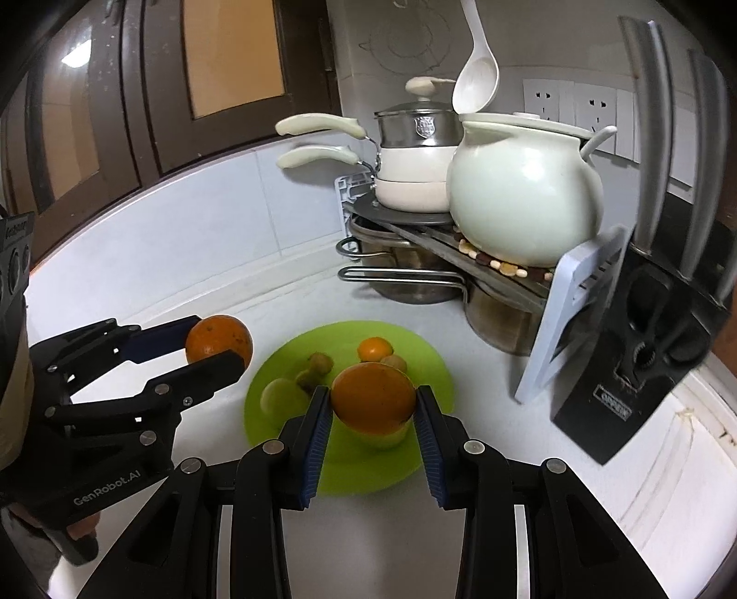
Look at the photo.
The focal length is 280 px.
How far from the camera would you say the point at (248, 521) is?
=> It's about 4.6 cm away.
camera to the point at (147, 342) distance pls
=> It's about 12.6 cm away.
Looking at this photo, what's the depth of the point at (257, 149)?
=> About 38.5 cm from the camera.
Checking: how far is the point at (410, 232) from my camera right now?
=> Somewhere near 31.4 cm.
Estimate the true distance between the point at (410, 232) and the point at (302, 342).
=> It's about 18.7 cm.
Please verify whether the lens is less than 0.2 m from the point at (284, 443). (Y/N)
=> Y
